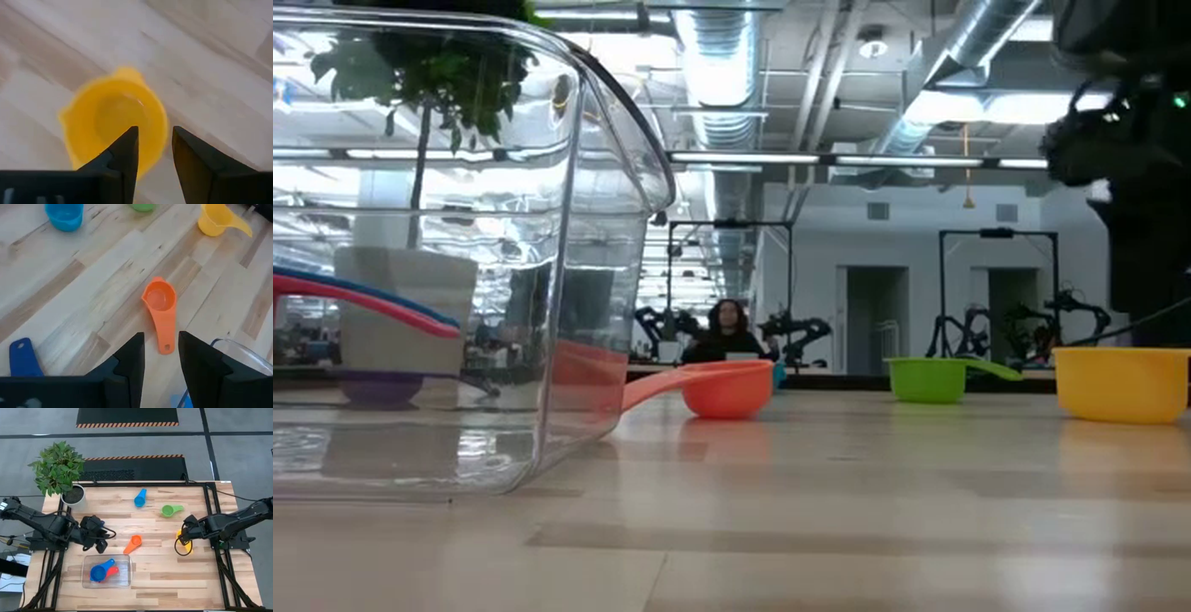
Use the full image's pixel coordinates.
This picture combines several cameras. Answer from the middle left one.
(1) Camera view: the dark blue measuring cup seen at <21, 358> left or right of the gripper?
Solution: Left, judging by the image.
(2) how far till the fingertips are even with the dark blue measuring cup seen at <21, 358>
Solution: 12.5 centimetres more.
